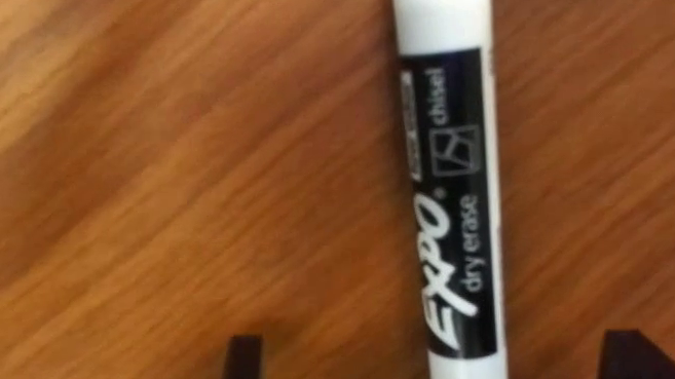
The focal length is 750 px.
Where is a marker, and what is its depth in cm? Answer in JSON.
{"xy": [457, 221], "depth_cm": 14.1}
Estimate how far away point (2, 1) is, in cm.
14.0
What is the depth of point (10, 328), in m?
0.161
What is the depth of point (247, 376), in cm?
14.0
